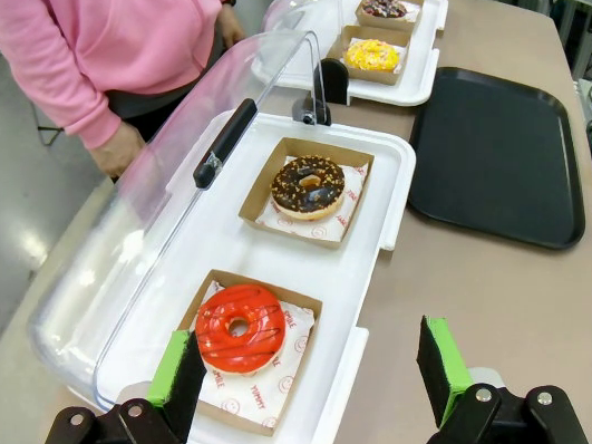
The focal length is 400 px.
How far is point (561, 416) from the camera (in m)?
0.078
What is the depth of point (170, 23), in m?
0.543
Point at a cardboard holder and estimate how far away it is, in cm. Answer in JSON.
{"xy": [289, 145], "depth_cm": 54.2}
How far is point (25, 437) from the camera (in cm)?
106.5
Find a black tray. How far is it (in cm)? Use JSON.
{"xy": [496, 167], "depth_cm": 52.0}
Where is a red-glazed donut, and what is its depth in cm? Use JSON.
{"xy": [249, 303], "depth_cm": 39.9}
